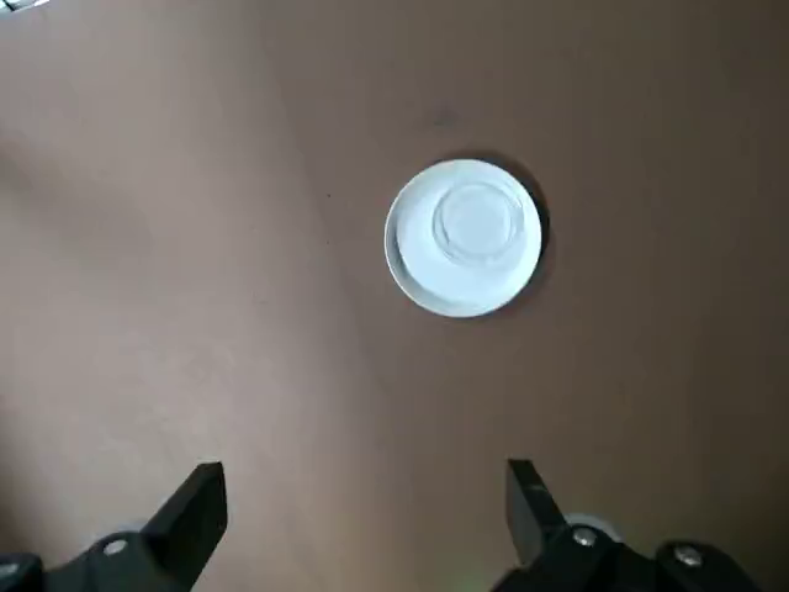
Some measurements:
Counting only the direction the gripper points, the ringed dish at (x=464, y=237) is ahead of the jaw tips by 43.3 cm.
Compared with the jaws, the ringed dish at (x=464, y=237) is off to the right.
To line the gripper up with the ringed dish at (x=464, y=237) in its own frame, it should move 8.9 cm to the right and 7.8 cm up.
